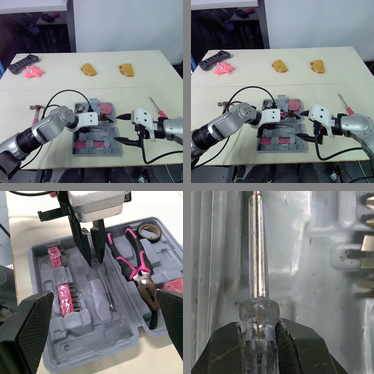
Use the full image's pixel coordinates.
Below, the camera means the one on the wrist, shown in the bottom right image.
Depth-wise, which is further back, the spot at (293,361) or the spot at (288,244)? the spot at (288,244)
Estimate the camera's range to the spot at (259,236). around 4.3 inches
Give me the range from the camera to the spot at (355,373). around 4.7 inches
